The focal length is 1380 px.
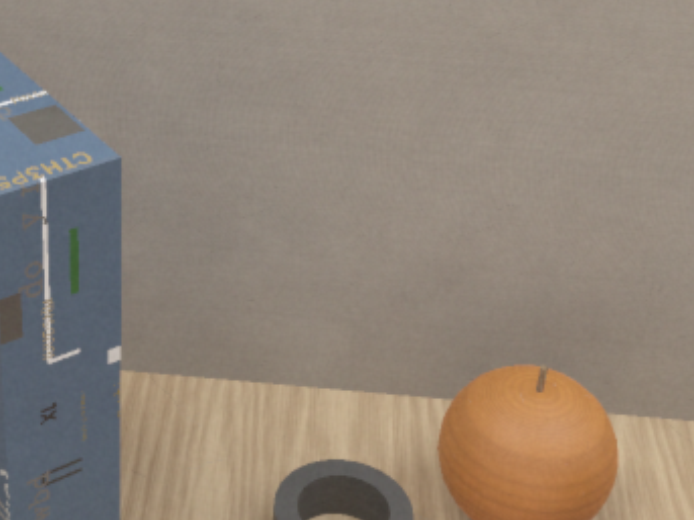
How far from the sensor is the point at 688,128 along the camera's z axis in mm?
494

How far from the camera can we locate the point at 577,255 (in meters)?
0.525

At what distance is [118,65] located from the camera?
479mm

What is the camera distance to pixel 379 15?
0.468 m

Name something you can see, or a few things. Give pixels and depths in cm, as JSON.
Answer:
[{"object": "box", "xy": [1, 320], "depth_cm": 36.9}]

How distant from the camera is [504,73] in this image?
481mm
